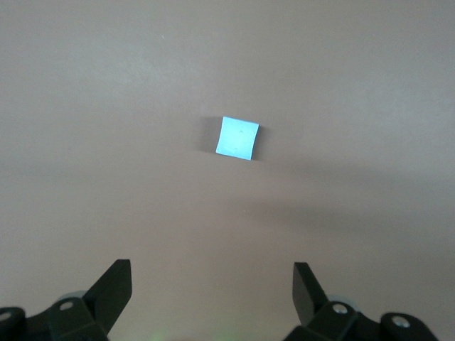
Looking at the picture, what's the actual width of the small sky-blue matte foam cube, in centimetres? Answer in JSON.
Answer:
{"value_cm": 5.7}
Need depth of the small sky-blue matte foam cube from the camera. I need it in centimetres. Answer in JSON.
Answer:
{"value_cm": 45.7}
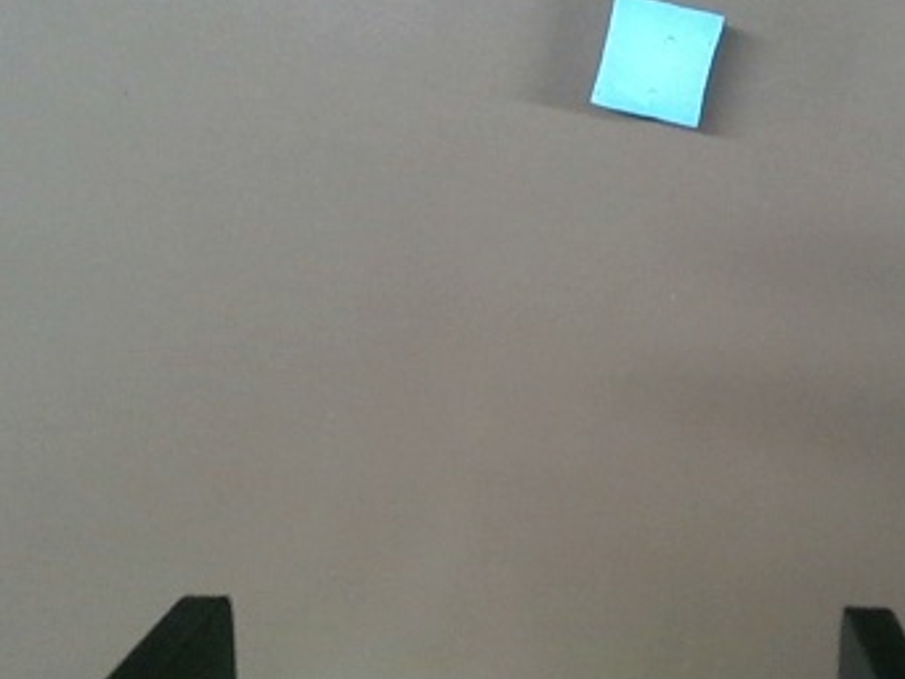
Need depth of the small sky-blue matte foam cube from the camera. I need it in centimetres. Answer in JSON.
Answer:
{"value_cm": 55.8}
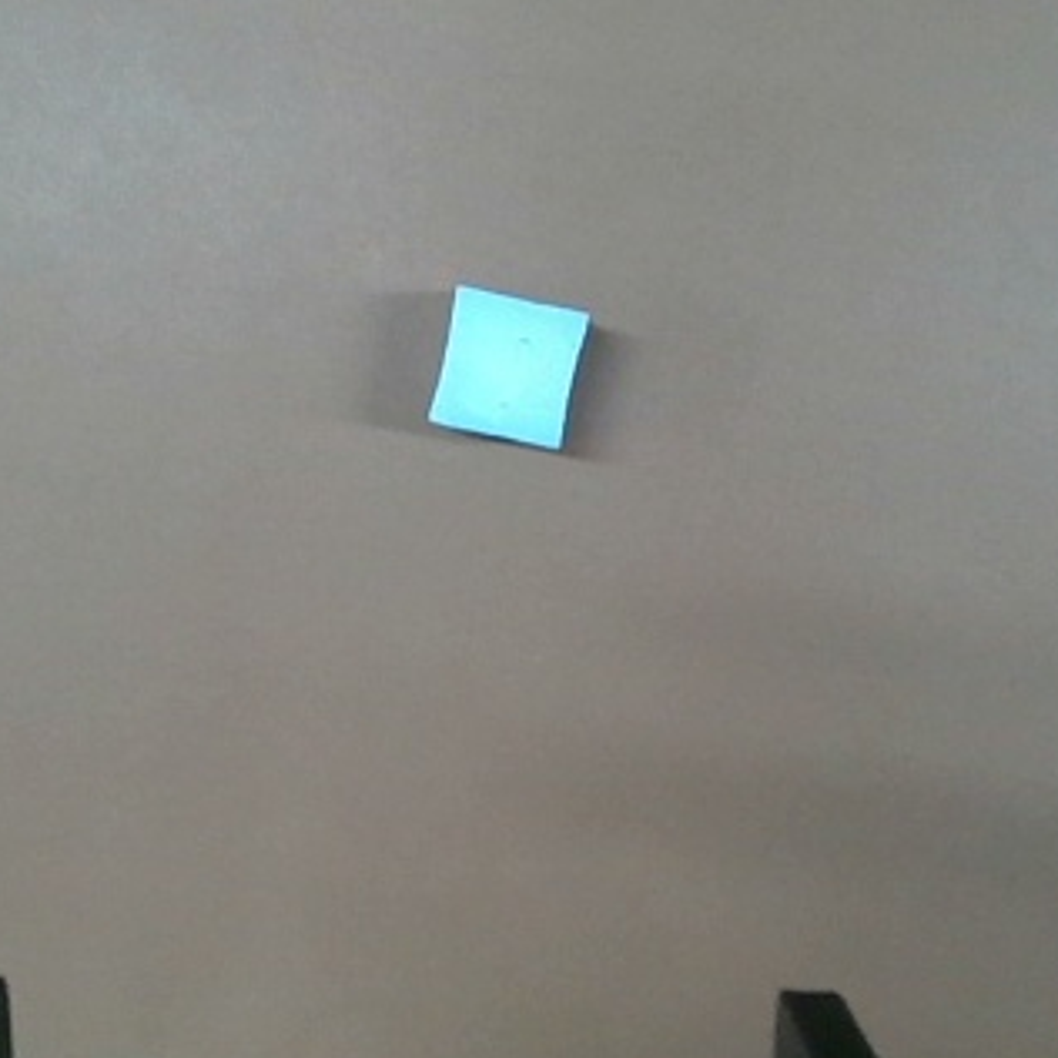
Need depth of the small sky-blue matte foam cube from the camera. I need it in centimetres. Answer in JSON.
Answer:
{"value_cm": 57.7}
